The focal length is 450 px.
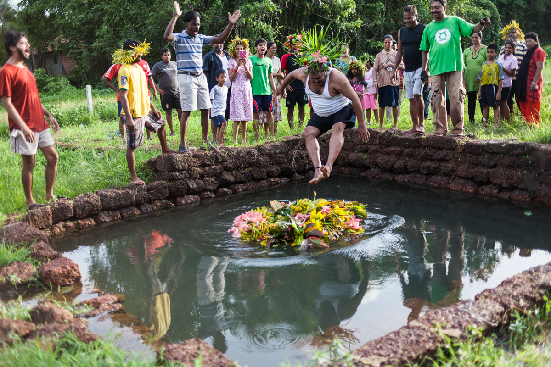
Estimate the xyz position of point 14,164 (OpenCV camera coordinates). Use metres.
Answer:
(-4.44, -0.32, 7.71)

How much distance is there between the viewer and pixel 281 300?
150 inches

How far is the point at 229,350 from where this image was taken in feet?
10.3

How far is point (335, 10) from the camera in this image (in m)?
16.8

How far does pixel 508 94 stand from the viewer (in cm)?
889

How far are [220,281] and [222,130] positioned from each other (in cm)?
480

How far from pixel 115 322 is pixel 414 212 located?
411 centimetres

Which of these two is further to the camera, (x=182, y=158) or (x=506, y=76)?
(x=506, y=76)

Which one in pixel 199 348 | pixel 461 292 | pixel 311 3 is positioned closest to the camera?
pixel 199 348

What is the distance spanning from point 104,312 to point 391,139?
600 centimetres

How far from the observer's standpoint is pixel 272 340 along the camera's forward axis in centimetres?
321

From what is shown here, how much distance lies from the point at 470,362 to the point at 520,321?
75 cm

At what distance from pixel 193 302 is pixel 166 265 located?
92cm

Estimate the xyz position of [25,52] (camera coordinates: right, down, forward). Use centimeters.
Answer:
(-292, -152, 530)

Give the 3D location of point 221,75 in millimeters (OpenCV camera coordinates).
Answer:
(-979, -1971, 8242)

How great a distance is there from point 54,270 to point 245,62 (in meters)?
5.36

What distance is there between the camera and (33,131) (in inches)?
216

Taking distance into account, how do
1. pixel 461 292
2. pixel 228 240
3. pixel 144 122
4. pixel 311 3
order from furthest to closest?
pixel 311 3 > pixel 144 122 > pixel 228 240 > pixel 461 292

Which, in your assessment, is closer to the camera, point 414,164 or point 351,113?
point 351,113

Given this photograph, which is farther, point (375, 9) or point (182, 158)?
point (375, 9)

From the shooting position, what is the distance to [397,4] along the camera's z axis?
20078 millimetres

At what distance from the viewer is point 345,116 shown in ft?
19.7

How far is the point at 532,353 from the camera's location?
267cm
